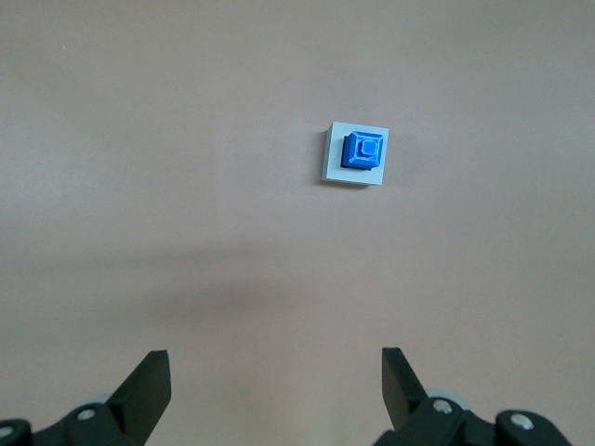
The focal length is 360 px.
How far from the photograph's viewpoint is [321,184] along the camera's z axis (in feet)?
2.121

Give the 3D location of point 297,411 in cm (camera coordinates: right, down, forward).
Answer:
(-0.7, 35.9, 68.2)

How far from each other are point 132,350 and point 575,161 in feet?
2.945

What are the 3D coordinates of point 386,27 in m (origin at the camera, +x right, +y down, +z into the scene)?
(0.149, -0.346, 0.627)

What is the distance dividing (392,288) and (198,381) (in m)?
0.403

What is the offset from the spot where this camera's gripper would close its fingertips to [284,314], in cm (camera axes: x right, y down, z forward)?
(-2.1, 11.5, 50.9)

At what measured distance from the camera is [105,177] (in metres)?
0.626

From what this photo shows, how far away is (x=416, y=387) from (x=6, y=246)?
2.505ft

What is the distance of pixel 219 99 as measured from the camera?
625mm

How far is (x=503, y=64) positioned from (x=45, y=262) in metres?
0.899

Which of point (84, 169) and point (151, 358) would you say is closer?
point (151, 358)

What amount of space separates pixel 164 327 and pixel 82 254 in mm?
196

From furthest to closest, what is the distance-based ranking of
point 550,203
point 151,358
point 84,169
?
1. point 550,203
2. point 84,169
3. point 151,358

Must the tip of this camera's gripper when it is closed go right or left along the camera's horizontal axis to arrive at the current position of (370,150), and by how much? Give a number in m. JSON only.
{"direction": "right", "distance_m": 0.112}

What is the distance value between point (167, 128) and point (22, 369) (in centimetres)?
51.4

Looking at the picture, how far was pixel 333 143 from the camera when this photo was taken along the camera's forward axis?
566 mm

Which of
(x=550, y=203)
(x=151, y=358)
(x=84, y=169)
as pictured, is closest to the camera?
(x=151, y=358)

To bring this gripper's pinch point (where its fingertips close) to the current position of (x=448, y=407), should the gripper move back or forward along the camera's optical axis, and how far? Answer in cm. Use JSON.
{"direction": "back", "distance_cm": 6.3}

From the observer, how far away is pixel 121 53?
0.610 metres

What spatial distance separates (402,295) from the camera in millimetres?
671

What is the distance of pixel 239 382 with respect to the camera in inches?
26.42

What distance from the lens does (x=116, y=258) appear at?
64.0cm

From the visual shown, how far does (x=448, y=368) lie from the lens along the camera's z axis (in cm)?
68.9

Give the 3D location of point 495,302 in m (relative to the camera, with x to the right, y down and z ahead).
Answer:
(0.372, 0.151, 0.681)

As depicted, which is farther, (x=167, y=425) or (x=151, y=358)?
(x=167, y=425)

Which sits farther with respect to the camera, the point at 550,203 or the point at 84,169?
the point at 550,203

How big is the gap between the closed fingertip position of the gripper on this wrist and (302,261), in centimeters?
50.2
